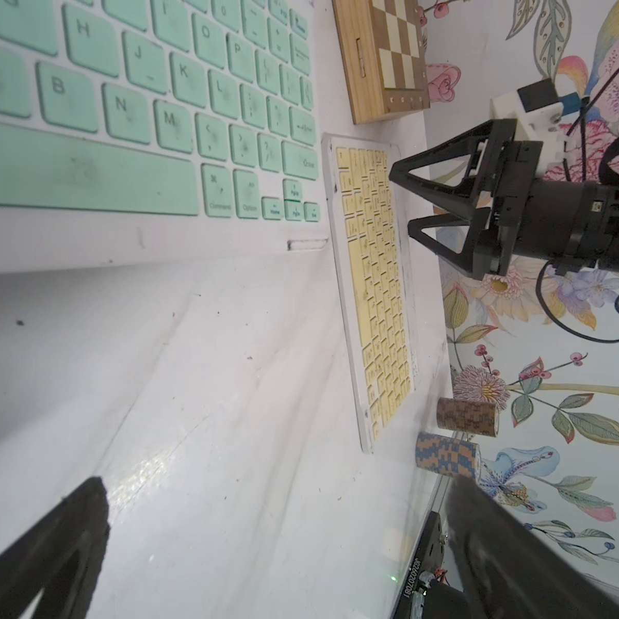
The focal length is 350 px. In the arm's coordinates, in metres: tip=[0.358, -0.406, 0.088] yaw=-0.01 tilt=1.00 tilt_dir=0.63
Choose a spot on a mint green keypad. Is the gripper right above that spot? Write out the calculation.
Mint green keypad: at (29, 133)
Spot straight below the gripper: (138, 442)
Gap right in the image ≈ -0.050 m
Gap up in the image ≈ 0.090 m
Image right, in the arm's axes = (cos(yaw), sin(yaw)) = (cos(-0.01), sin(-0.01)) = (1.000, -0.010)
Image up, in the arm's axes = (-sin(yaw), cos(yaw)) = (0.010, 1.000)
Move = gap right * image right + gap up * image up = -0.050 * (1.000, -0.010) + 0.090 * (0.010, 1.000) = (-0.049, 0.090) m
Goal = tip + move = (0.358, -0.406) + (-0.049, 0.090) = (0.309, -0.316) m
Distance to move = sqrt((-0.049)^2 + 0.090^2) = 0.102 m
Lined up (within 0.02 m)? 0.102 >= 0.02, so no
